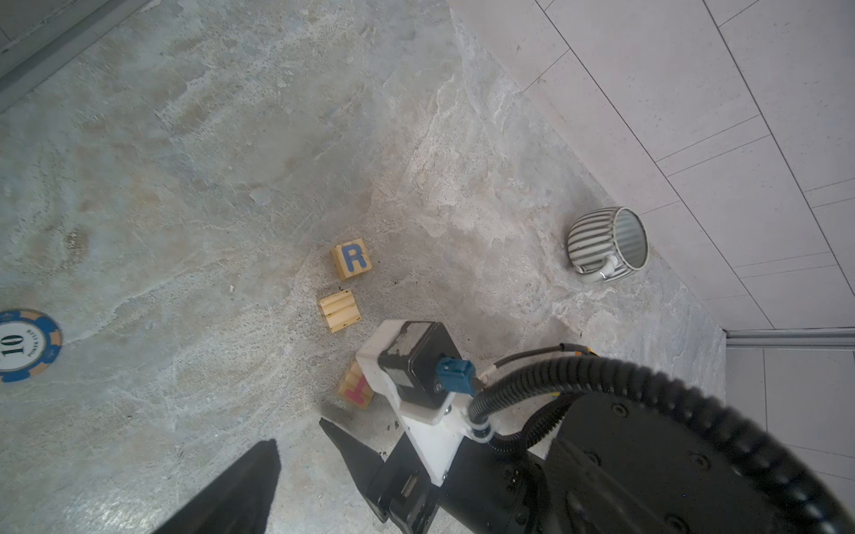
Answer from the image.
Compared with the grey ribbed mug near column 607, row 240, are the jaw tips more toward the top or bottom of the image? Bottom.
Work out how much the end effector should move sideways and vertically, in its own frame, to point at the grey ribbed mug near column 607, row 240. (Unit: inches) Right: 10.5 in, down: 1.7 in.
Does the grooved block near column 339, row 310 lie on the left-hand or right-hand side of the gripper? Left.
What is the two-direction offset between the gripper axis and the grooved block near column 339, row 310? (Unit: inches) Left: 2.5 in, down: 2.1 in.
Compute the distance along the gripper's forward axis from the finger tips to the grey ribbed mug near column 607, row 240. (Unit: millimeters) 321 mm.
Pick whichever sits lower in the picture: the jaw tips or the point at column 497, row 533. The point at column 497, row 533.
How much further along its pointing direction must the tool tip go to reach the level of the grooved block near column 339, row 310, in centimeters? 17.1 cm.
